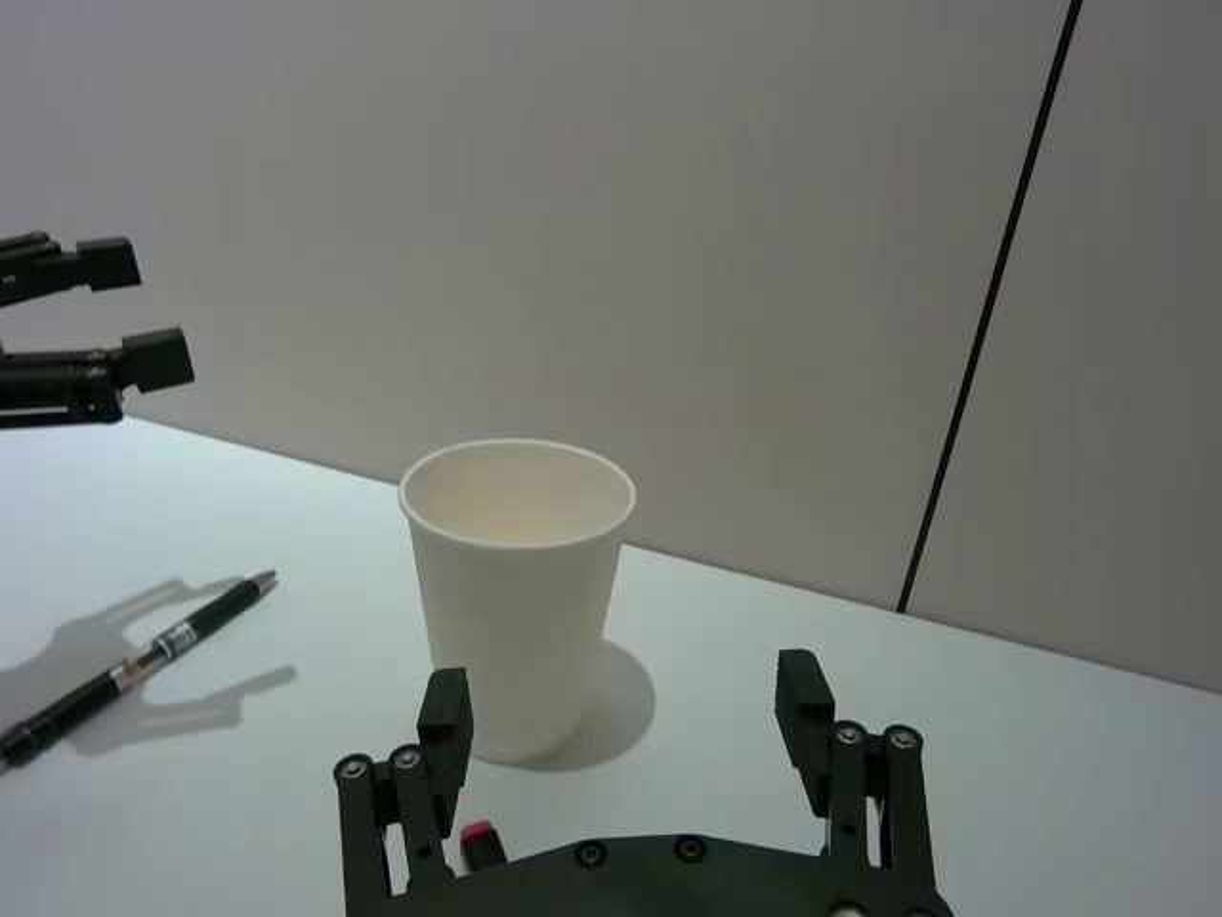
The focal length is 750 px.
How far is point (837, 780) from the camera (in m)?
0.14
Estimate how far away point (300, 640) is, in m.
0.39
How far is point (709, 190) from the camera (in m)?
0.39
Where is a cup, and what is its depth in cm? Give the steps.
Pixel: (516, 520)
Endpoints: (505, 440), (567, 736)
Apparent span = √((567 - 505)² + (736 - 440)²) = 302 px
Actual span ≈ 13.4 cm
Depth = focal length · actual span / apparent span = 750 · 13.4 / 302 = 33.3 cm
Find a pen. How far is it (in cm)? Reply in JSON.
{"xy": [35, 734], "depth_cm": 30.3}
